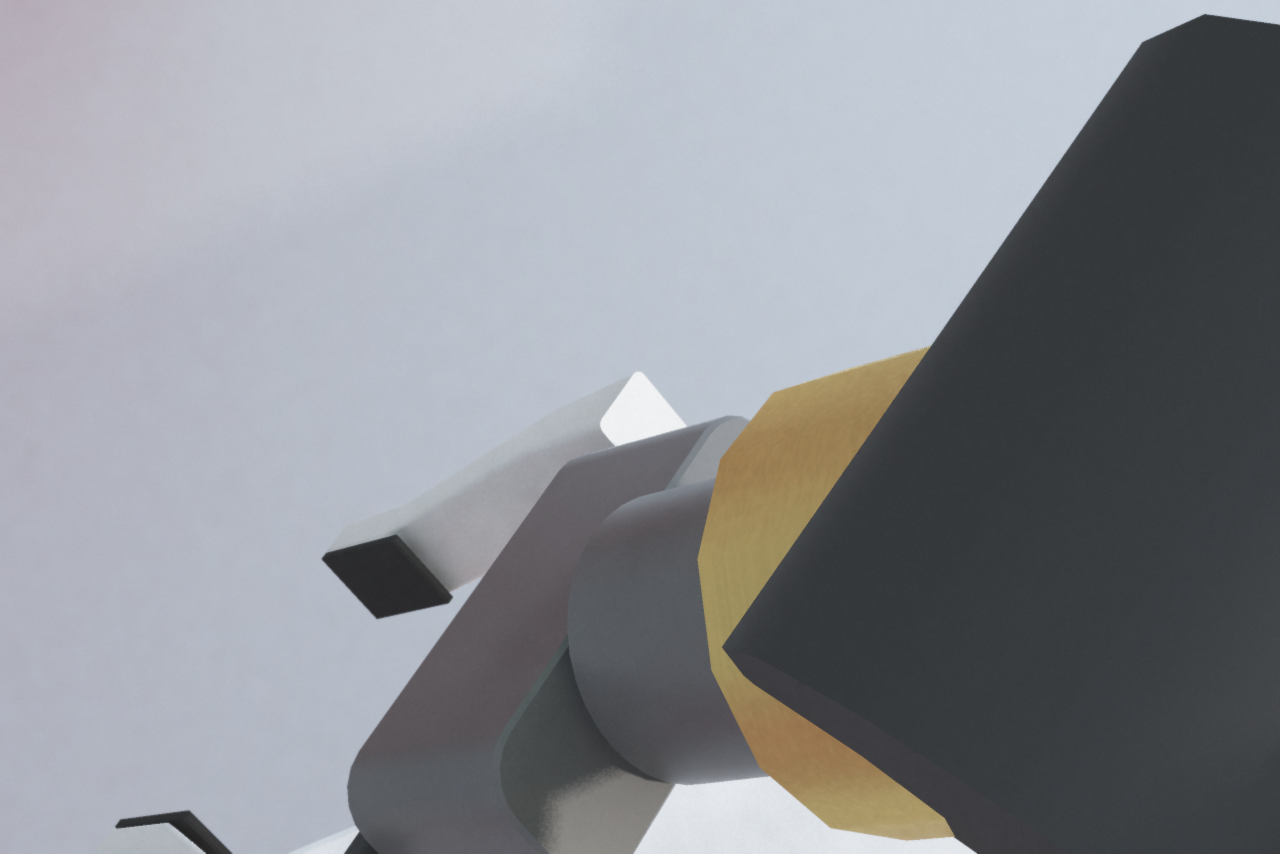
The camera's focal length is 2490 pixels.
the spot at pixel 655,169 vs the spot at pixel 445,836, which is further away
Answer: I think the spot at pixel 655,169.
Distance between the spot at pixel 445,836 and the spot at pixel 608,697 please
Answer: Looks like 3.9 cm.
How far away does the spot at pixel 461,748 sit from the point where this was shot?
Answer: Depth: 42.1 cm.
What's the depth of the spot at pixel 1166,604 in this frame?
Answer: Maybe 30.2 cm.
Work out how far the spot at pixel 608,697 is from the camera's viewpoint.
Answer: About 41.7 cm.
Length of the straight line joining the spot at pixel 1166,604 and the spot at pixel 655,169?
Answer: It comes to 130.0 cm.
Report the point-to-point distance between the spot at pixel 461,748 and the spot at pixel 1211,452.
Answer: It's about 16.1 cm.
